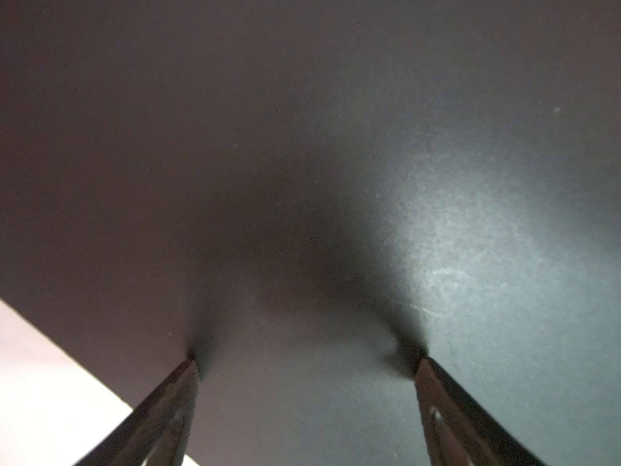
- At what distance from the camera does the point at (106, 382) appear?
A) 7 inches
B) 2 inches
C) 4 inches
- C)
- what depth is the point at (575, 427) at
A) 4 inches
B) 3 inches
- A)
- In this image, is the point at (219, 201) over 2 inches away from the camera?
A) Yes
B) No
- A)
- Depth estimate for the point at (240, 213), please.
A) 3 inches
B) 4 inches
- A)
